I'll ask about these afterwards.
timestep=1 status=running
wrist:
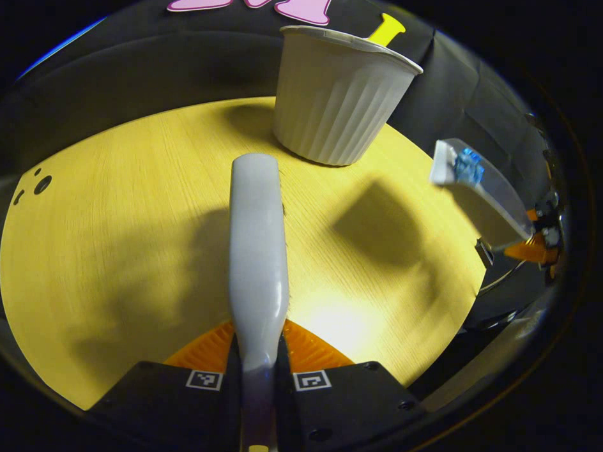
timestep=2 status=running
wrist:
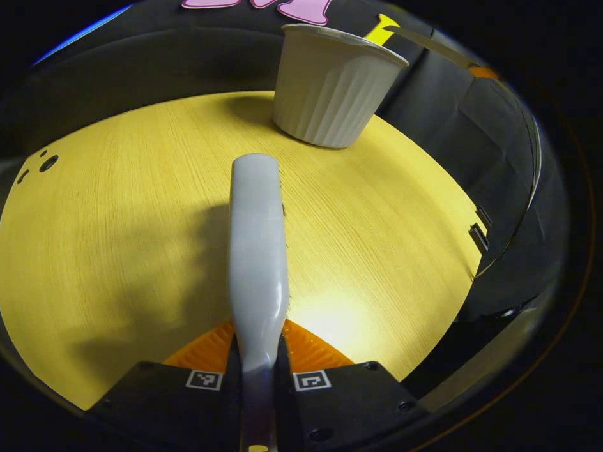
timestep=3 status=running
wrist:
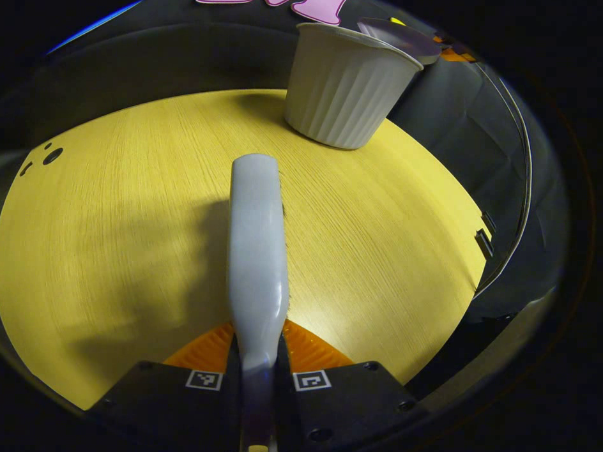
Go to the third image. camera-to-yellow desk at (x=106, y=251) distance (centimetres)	11.3
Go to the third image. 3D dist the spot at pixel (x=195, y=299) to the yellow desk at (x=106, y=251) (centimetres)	9.6
